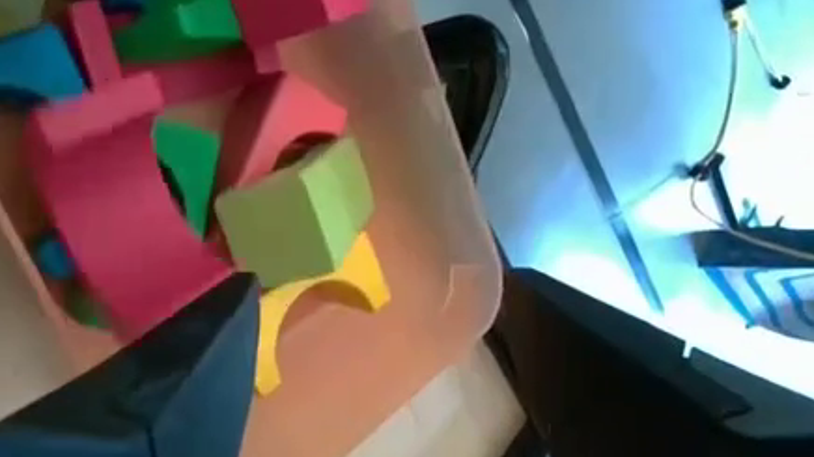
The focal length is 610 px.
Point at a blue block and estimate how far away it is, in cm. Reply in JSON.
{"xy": [15, 68], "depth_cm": 14.0}
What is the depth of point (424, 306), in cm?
22.3
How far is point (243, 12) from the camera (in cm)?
17.4
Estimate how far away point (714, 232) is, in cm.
224.3
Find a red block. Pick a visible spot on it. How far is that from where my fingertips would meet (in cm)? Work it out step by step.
Where the fingertips would meet: pixel (377, 304), depth ~ 10.9 cm
Red block: pixel (280, 114), depth ~ 19.4 cm
Forward = object depth - fingertip depth = 19.4 - 10.9 = 8.5 cm
Right of the fingertips ~ -2.3 cm
Down from the fingertips ~ -4.6 cm
Total distance = sqrt(forward**2 + right**2 + down**2) = sqrt(8.5**2 + (-2.3)**2 + (-4.6)**2) = 9.9 cm
